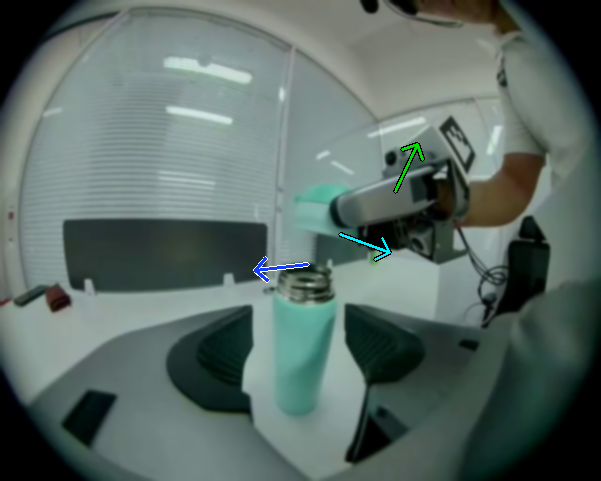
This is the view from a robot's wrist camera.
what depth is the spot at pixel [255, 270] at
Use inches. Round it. The spot at pixel [255, 270] sits about 23 in away.
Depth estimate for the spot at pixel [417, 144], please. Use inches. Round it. Roughly 4 in.
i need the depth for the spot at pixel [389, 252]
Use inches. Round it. It's 51 in away.
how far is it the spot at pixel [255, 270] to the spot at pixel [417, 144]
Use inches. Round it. That's roughly 24 in.
